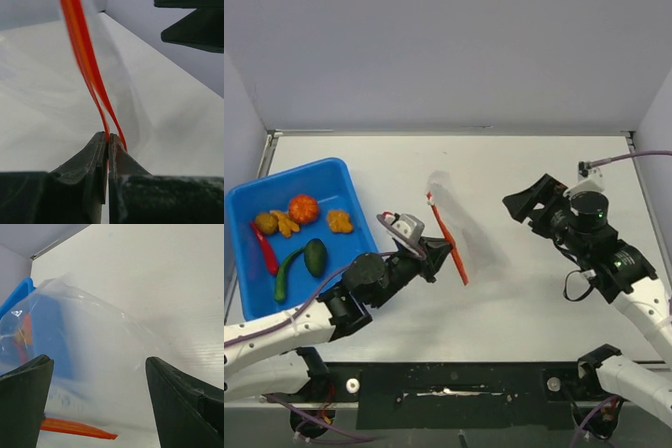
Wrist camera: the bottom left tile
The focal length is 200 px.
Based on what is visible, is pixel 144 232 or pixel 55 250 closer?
pixel 144 232

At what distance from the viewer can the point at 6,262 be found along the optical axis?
760mm

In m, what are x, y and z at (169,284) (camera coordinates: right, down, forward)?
(0.118, -0.106, 0.419)

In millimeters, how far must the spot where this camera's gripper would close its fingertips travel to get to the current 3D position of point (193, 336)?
271

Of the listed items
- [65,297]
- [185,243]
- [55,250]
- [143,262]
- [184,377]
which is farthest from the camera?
[55,250]

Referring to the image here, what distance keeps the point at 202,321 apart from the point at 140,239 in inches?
10.28

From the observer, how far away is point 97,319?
20.94 inches

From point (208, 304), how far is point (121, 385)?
0.238 meters

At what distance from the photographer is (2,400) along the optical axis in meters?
0.077

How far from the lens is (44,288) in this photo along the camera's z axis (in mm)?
704

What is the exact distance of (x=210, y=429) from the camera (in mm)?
60

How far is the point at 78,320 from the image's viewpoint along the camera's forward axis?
1.896ft

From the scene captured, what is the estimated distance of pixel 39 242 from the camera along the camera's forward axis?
2.497 feet

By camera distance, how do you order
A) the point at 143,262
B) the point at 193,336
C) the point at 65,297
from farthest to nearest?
1. the point at 65,297
2. the point at 143,262
3. the point at 193,336

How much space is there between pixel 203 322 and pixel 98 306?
0.268 meters

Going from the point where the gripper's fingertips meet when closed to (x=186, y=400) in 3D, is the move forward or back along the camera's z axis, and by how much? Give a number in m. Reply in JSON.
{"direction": "back", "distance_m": 0.072}

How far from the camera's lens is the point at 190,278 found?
39.4cm

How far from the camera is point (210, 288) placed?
36.7 centimetres

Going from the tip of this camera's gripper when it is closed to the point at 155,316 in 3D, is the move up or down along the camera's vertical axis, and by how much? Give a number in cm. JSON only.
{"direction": "up", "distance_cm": 5.8}

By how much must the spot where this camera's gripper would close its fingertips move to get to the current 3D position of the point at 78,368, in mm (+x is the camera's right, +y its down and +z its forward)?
(-80, 69, 382)

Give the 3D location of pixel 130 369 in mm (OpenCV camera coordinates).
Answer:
(40, 72, 441)

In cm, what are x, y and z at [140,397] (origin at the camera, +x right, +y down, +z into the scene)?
(5.7, 12.5, 41.5)

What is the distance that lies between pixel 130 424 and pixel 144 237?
0.426 m

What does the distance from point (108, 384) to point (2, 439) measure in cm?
40.5

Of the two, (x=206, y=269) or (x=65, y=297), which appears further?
(x=65, y=297)

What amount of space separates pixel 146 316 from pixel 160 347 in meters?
0.077
